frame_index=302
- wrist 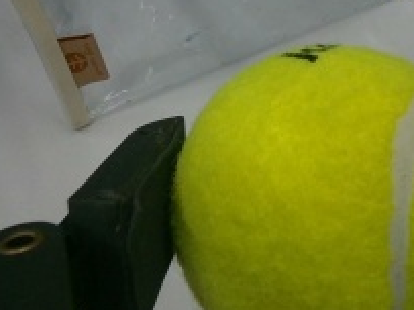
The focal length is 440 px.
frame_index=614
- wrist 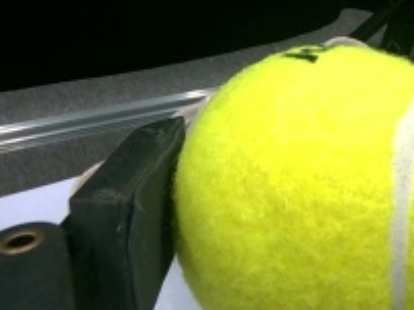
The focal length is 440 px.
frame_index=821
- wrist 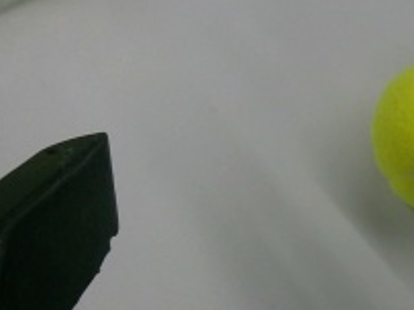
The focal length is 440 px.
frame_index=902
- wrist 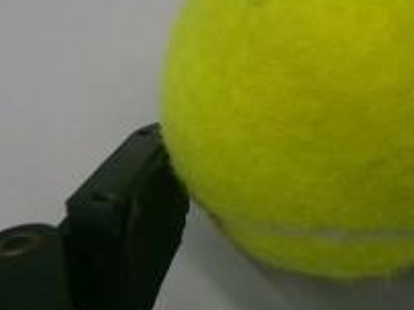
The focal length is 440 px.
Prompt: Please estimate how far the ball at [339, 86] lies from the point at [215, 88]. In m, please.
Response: 0.018 meters

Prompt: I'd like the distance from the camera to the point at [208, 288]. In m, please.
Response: 0.116 meters

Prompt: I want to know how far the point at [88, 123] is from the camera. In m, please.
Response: 0.135 meters

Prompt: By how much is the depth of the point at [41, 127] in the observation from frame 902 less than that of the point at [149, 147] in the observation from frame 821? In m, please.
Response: 0.083 meters

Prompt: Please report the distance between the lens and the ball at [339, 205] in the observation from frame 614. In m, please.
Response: 0.064 meters

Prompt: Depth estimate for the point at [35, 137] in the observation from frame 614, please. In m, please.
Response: 1.251 meters

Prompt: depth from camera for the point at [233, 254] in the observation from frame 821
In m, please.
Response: 0.194 meters

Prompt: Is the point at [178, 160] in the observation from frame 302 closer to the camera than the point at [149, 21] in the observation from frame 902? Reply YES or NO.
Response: YES

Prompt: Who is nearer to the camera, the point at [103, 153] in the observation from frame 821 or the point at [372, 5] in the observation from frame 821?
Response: The point at [103, 153] in the observation from frame 821

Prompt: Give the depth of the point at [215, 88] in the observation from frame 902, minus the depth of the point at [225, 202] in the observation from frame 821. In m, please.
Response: -0.141 meters

